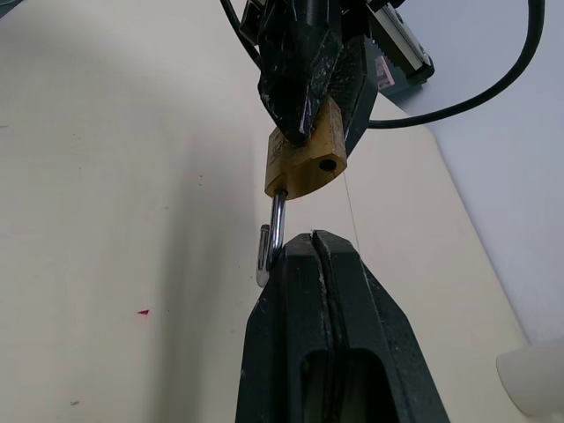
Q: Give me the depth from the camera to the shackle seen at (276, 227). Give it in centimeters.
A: I'd say 9.4 cm.
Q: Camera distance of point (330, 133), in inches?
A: 3.8 in.
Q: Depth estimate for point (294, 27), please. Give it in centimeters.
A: Around 9.2 cm.
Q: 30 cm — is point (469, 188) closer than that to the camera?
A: No.
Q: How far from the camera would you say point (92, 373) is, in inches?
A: Roughly 6.4 in from the viewpoint.
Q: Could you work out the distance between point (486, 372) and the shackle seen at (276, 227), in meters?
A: Approximately 0.419 m.
